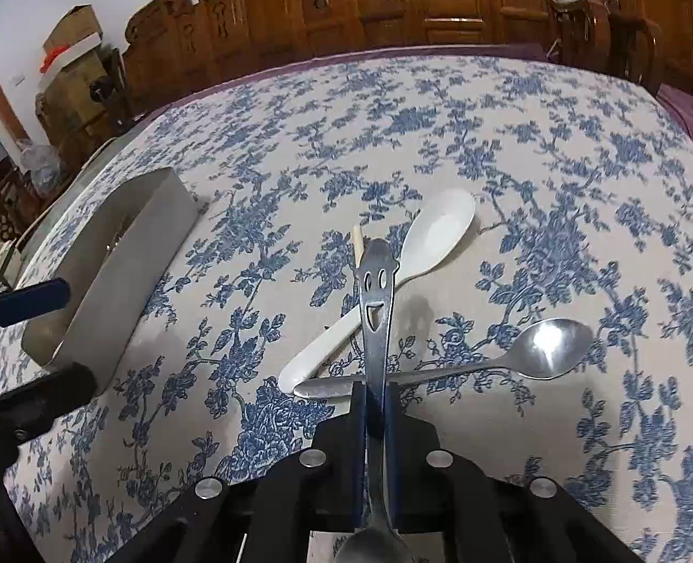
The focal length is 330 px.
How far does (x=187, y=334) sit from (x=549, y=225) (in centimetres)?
25.5

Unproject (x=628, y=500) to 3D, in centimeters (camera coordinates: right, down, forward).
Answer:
(12.5, 9.6, 8.4)

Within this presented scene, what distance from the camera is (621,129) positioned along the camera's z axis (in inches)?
9.72

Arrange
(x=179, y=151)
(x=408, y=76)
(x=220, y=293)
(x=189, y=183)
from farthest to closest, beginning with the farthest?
(x=179, y=151), (x=408, y=76), (x=189, y=183), (x=220, y=293)

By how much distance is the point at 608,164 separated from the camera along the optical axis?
21.6 centimetres

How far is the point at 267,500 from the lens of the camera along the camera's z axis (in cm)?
6.0

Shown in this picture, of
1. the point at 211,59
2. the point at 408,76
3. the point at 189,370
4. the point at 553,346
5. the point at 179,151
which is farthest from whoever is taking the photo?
the point at 211,59

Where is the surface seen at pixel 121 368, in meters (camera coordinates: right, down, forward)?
(-0.176, 0.061, 0.210)

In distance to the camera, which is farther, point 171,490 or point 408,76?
point 408,76

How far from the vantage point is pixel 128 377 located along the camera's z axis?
0.202 meters

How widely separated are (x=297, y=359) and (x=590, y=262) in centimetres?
18.2

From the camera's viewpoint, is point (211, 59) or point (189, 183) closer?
point (189, 183)

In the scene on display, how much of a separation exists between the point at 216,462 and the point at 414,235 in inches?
6.82

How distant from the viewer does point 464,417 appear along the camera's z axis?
0.135 m

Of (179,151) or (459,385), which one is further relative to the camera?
(179,151)

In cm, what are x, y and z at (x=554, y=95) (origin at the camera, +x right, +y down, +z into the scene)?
(25.1, -24.3, 31.1)

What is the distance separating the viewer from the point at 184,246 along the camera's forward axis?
276 millimetres

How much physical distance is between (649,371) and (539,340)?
70 mm

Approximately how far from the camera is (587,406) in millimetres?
119

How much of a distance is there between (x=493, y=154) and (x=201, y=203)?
0.280m

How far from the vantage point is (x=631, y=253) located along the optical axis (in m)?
0.160

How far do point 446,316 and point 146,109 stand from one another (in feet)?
6.863

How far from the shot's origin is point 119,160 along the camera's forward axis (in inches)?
23.12
